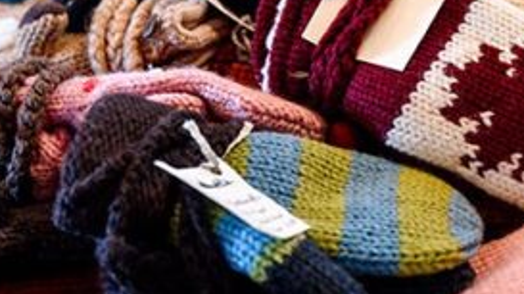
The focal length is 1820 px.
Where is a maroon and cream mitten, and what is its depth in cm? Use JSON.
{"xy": [453, 72], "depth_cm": 78.6}
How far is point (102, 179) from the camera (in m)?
0.724
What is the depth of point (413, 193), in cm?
75.6
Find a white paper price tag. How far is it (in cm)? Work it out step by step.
Location: (238, 198)
Edges: (156, 160), (304, 233)
Apparent size = √((304 - 156)² + (233 - 160)²) = 165 px
Real size ≈ 6.5 cm
Depth = focal length × real size / apparent size = 1820 × 6.5 / 165 = 71.7 cm
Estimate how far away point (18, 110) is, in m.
0.790
